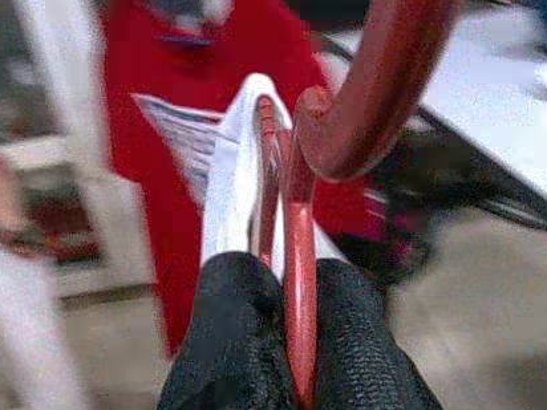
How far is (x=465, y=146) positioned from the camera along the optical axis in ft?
1.467

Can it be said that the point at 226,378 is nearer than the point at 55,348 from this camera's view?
Yes

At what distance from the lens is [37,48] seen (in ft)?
3.781

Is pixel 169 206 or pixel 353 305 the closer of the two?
pixel 353 305

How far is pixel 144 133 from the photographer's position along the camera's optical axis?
0.817m

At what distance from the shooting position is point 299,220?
0.267 ft

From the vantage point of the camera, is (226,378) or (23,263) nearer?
(226,378)

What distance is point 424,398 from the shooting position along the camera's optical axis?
65 mm

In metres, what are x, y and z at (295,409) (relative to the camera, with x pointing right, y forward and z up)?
(0.002, 0.062, -0.024)

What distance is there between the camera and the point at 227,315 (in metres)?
0.069

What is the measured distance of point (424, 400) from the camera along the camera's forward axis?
6.4 centimetres

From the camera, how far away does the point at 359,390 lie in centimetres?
6.1

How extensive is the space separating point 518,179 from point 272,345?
36.7 centimetres

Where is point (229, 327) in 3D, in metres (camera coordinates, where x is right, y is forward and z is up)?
(-0.006, 0.067, -0.015)

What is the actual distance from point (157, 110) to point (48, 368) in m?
0.432

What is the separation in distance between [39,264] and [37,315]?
0.099m

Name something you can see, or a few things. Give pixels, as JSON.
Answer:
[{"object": "red hanger", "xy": [369, 85]}]
